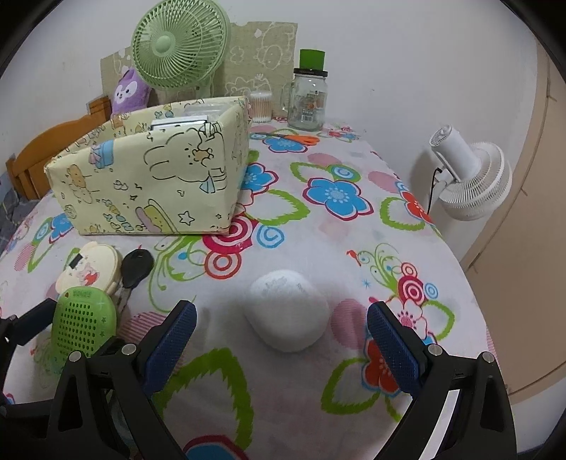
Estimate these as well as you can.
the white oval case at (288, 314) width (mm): 52
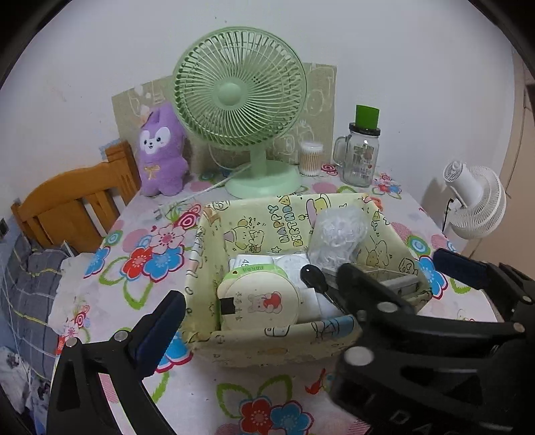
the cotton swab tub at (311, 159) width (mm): 57
